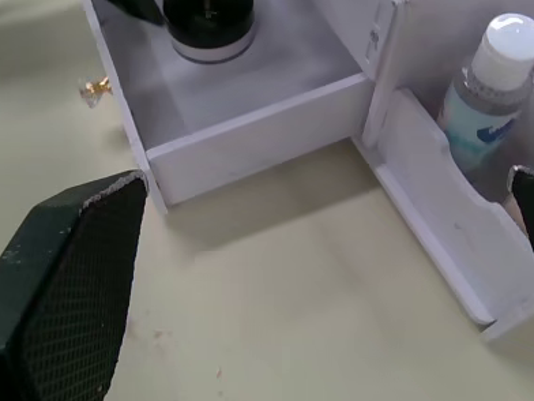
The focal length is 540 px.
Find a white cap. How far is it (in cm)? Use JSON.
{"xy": [514, 40], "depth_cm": 20.1}
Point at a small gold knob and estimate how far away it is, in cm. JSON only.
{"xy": [93, 93], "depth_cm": 28.6}
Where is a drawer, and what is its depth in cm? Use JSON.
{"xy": [299, 63], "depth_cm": 31.9}
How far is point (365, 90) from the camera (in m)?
0.27
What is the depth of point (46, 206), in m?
0.07
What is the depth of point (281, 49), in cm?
32.5
